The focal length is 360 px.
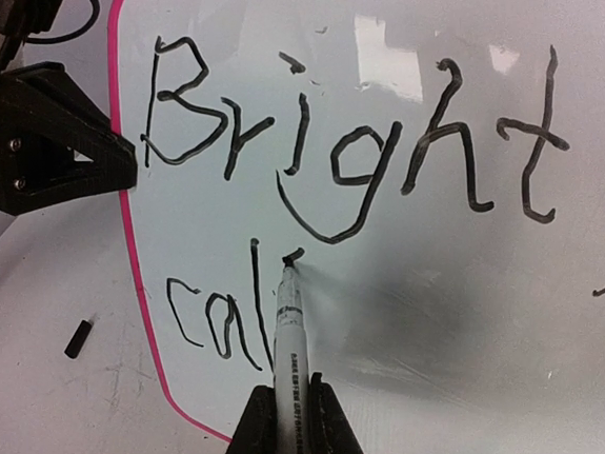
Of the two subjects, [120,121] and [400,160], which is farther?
[120,121]

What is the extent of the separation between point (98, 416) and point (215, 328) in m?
0.204

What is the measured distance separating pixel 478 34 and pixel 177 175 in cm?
12.2

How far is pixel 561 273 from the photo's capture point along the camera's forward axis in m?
0.101

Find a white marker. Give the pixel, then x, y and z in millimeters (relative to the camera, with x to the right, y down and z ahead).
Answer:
(289, 333), at (-4, 31, 103)

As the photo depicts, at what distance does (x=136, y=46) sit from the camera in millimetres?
125

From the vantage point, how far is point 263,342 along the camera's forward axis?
165 mm

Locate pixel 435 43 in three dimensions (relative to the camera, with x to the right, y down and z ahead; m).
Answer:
(0.038, -0.052, 0.090)

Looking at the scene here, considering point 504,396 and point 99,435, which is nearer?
point 504,396

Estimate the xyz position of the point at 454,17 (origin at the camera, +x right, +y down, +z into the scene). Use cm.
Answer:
(4.4, -5.9, 8.5)

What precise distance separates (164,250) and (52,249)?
0.356 metres

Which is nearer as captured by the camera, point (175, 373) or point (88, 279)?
point (175, 373)

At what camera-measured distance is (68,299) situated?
347 mm

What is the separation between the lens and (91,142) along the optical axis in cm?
13.8

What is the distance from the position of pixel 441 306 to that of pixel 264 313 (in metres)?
0.075

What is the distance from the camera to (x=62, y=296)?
0.350 m

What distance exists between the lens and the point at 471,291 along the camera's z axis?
0.116 metres

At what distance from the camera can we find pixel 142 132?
0.141 m
